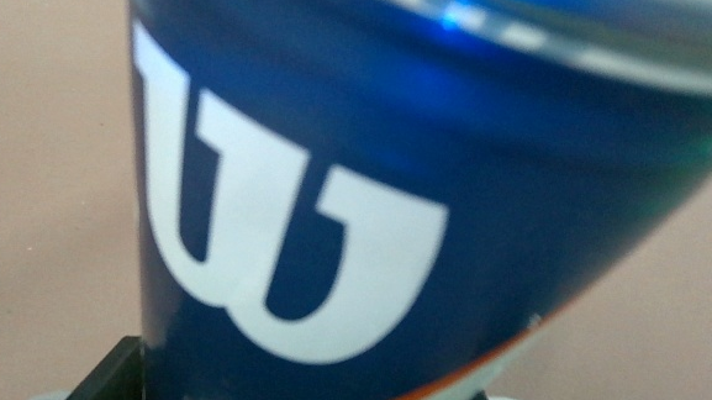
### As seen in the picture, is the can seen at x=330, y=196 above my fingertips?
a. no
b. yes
b.

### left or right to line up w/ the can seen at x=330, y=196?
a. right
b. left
a.

